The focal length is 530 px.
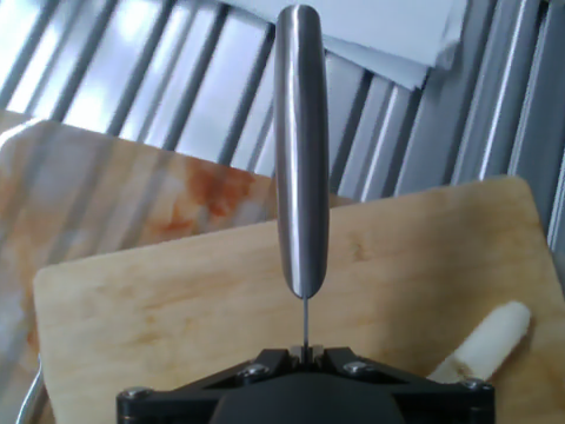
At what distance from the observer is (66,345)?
1.085ft

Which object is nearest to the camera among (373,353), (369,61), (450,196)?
(373,353)

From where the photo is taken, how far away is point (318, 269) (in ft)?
0.536

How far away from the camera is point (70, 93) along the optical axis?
0.390 meters

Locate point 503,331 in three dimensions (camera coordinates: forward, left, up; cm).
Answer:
(32.4, -13.7, -7.4)

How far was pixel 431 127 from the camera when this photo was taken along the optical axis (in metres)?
0.394

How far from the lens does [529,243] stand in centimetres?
35.5

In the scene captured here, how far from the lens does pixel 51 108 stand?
1.269ft

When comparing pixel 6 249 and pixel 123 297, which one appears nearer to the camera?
pixel 123 297

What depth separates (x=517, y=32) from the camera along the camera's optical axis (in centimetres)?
41.5

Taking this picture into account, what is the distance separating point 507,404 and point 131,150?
0.992ft

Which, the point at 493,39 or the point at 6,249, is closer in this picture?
the point at 6,249

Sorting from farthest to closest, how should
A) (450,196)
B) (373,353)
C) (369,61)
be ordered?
(369,61) > (450,196) > (373,353)

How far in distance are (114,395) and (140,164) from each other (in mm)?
151

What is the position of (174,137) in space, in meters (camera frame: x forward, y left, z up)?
(0.386, 0.077, 0.053)

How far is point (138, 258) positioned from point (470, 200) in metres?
0.225

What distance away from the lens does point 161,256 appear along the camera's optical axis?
1.132ft

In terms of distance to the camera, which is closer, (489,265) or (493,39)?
(489,265)

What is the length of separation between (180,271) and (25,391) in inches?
4.64

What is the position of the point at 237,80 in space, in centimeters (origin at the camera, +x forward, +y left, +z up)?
(39.7, 3.3, 9.8)

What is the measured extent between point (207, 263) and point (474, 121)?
22.5 centimetres

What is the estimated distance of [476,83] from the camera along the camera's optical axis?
1.325 feet

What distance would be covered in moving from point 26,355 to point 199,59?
23.1 centimetres
